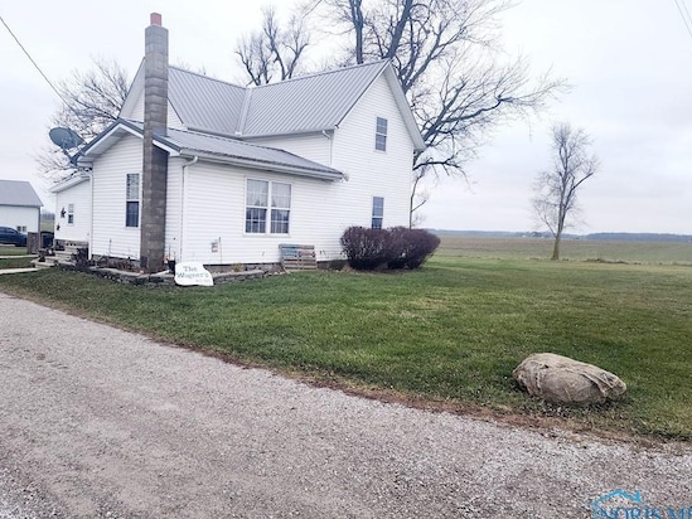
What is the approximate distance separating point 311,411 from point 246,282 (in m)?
7.99

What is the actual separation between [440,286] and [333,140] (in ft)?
21.3

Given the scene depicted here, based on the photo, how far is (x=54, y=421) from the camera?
4167 mm

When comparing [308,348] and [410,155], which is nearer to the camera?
[308,348]

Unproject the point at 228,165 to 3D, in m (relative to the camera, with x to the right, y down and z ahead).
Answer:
(-3.14, -2.52, 13.12)

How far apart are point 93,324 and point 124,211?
21.2 ft

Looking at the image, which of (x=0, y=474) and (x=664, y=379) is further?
(x=664, y=379)

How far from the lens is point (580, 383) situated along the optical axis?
16.8 feet

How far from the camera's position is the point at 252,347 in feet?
22.0

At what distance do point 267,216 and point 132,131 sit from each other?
4.28 metres

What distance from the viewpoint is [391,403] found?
4.93 metres

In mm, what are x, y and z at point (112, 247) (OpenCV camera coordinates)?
(-6724, -347, 14035)

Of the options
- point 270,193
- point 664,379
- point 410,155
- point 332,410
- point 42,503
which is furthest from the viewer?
point 410,155

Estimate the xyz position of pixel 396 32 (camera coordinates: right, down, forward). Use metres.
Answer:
(2.59, -11.75, 25.55)

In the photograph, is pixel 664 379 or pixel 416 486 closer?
pixel 416 486

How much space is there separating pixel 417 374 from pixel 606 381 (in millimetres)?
1915

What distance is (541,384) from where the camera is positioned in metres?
5.22

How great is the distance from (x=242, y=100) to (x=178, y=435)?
62.4 feet

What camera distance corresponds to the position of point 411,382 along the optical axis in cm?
554

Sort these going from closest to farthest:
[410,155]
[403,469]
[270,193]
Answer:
[403,469] → [270,193] → [410,155]

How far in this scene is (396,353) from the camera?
21.5 ft

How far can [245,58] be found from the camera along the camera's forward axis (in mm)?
33504

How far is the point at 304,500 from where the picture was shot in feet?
10.1
